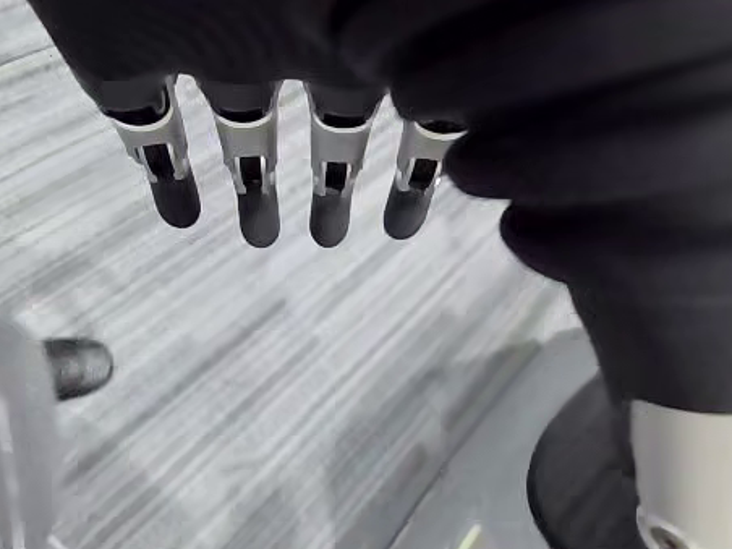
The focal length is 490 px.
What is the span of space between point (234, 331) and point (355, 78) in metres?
0.568

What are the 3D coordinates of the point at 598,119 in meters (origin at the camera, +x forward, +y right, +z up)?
(0.052, 0.024, 0.016)

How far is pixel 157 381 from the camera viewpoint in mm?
554

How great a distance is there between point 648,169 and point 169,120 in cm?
10.8

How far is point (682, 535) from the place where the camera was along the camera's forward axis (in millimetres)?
78

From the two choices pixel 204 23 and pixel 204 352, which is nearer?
pixel 204 23

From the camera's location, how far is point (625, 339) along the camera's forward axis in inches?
2.51

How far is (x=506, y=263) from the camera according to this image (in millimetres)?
871

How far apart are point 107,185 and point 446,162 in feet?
2.028

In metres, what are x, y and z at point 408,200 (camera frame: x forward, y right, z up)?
(0.155, 0.013, 0.023)

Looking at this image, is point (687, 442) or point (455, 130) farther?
point (455, 130)

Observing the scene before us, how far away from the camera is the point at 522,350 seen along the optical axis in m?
0.826

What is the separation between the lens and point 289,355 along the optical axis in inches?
25.04

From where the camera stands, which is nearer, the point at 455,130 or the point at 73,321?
the point at 455,130

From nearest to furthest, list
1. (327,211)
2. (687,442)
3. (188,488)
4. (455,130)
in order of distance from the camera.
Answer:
(687,442) < (455,130) < (327,211) < (188,488)

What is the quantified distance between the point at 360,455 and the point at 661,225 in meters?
0.634

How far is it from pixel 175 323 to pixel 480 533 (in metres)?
0.422

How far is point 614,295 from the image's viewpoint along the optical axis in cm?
6.1

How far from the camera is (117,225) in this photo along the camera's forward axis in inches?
23.10

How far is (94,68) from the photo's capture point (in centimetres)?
8.6

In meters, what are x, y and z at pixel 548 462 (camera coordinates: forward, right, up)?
(0.455, 0.170, -0.177)

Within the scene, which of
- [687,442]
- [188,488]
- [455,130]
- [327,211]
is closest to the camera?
[687,442]
